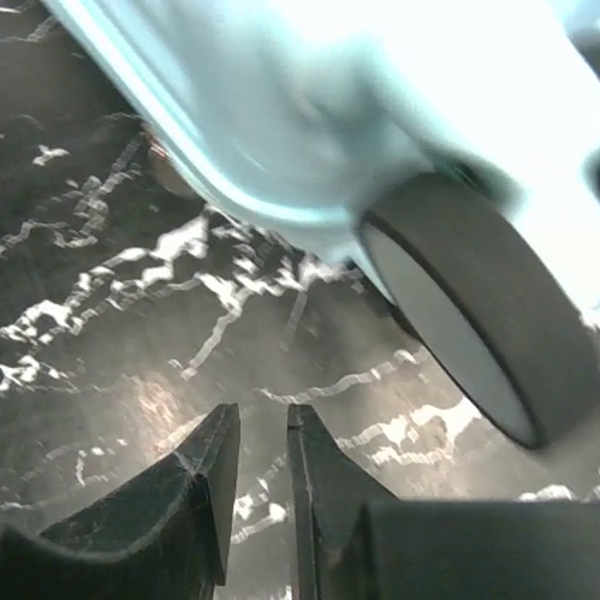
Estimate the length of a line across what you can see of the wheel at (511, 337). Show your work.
Actual span ≈ 4.8 cm
Edge pixels: (390, 193), (581, 421)
Apparent span = √((581 − 390)² + (421 − 193)²) = 297 px
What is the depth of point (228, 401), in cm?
30.1
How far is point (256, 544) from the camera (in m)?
0.296
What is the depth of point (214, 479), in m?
0.111
